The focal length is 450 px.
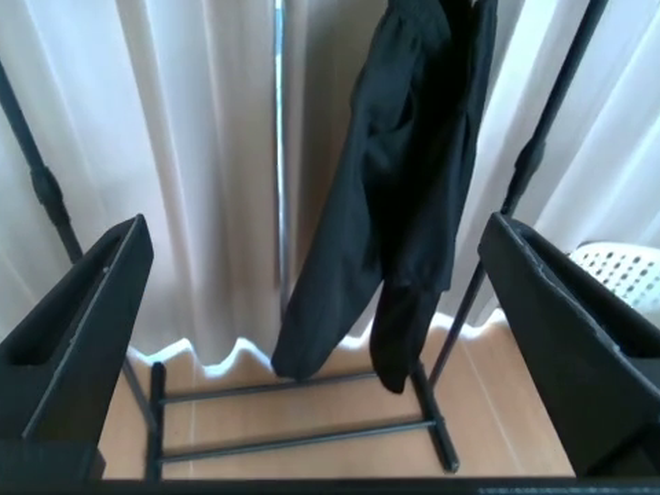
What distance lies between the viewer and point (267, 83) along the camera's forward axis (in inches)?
28.73

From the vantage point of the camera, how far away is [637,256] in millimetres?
1345

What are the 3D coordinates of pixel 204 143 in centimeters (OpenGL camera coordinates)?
(-22.9, 18.9, -79.4)

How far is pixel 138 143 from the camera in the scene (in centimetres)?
77.3

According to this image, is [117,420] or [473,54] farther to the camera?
[117,420]

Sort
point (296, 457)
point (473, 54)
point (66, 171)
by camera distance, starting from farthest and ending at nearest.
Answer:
point (296, 457) > point (66, 171) > point (473, 54)

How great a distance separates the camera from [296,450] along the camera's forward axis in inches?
47.58

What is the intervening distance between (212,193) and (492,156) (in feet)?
1.914

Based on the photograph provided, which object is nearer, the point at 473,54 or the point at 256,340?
the point at 473,54

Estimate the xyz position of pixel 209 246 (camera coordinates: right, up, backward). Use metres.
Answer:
(-0.276, 0.002, -1.001)

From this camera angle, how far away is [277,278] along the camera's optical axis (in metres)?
1.140

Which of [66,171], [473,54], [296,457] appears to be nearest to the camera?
[473,54]

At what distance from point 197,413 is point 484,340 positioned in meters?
0.926

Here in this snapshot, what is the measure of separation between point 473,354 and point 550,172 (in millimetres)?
663

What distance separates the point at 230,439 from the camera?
1222 mm

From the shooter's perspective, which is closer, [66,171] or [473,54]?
[473,54]

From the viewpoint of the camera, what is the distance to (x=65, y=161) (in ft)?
2.527

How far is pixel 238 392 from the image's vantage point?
1.305 metres

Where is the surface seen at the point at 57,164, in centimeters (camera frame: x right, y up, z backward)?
(-50.1, 15.3, -77.2)

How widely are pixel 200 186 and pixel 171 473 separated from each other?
30.89 inches

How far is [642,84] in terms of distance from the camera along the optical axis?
876 millimetres

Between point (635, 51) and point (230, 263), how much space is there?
35.68 inches

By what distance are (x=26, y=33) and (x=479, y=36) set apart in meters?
0.630
